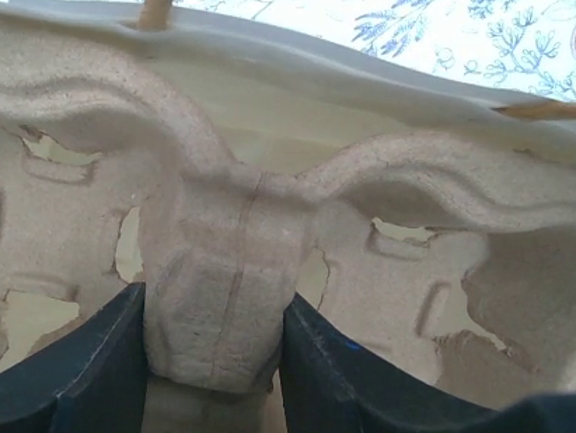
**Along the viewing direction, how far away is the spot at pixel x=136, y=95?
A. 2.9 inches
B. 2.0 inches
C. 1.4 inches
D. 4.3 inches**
D.

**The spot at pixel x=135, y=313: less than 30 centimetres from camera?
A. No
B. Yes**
B.

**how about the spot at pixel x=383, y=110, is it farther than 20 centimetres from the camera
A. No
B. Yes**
A.

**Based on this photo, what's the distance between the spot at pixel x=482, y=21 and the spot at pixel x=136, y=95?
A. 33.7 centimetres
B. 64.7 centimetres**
A.

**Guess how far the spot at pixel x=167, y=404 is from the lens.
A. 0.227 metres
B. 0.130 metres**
B.

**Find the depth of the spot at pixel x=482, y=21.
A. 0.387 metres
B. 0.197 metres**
A.

